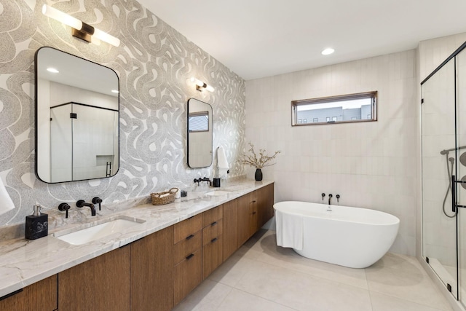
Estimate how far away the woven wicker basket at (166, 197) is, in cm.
197.8
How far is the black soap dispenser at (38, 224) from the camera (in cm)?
119.4
